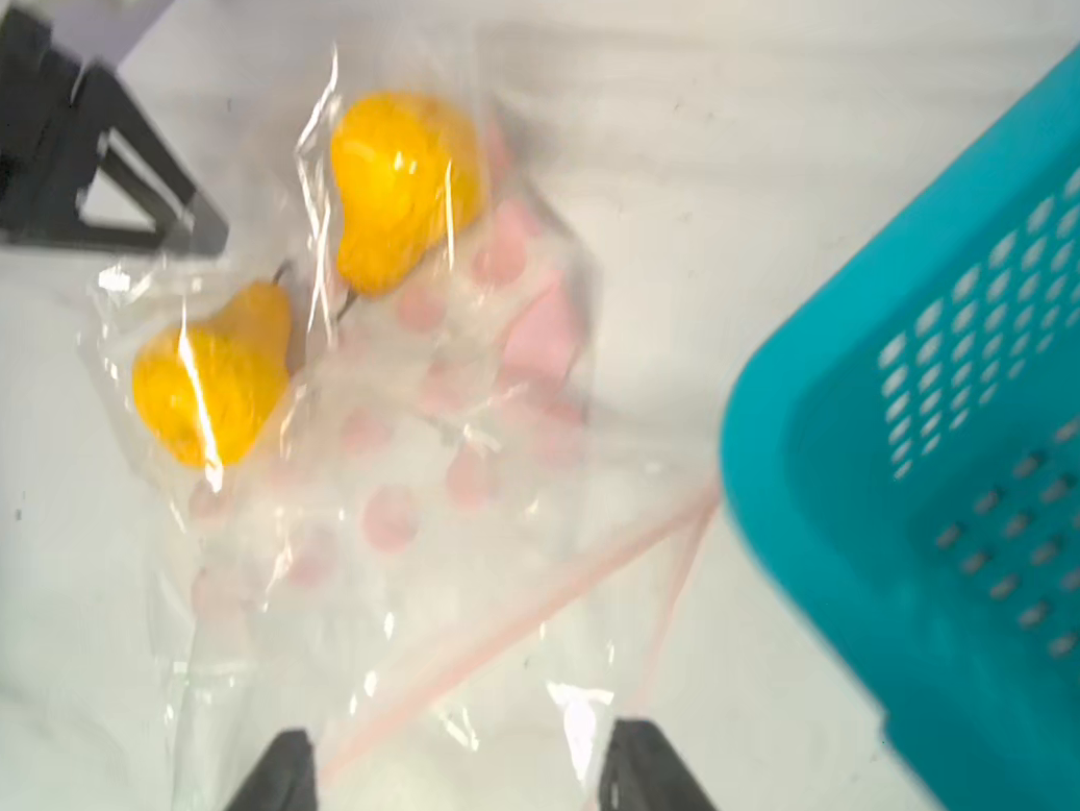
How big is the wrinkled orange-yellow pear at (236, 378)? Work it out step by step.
True span: about 6.7 cm
Edge pixels: (147, 424), (287, 352)
Apparent span = sqrt((287 - 147)^2 + (424 - 352)^2) = 157 px
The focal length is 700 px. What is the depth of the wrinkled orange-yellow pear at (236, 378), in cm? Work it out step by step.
Distance = focal length * true span / apparent span = 700 * 6.7 / 157 = 29.9 cm
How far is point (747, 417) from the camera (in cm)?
15.1
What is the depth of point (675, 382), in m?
0.27
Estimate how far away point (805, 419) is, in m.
0.15
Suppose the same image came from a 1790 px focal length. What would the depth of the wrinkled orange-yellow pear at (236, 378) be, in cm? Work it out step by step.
Distance = focal length * true span / apparent span = 1790 * 6.7 / 157 = 76.4 cm
